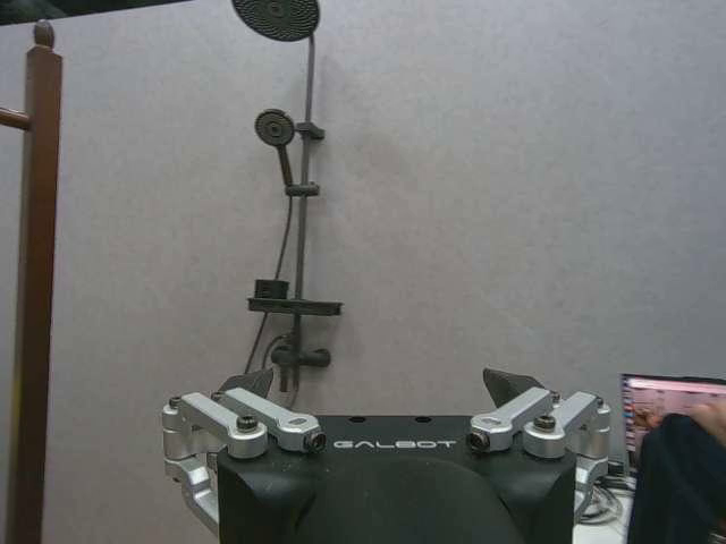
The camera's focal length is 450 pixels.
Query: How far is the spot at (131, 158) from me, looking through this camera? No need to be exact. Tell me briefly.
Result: About 1.6 m.
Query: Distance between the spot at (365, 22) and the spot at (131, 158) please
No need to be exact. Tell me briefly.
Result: ~1.0 m
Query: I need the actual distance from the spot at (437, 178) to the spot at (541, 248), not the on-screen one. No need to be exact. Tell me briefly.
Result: ~0.4 m
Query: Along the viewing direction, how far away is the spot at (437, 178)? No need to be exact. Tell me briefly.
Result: Around 1.3 m.
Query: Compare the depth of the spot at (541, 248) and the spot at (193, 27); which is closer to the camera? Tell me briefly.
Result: Should be the spot at (541, 248).
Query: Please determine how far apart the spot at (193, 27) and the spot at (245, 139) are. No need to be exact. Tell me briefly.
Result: I'd say 0.5 m.
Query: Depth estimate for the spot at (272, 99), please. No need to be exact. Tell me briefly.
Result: Looks like 1.5 m.
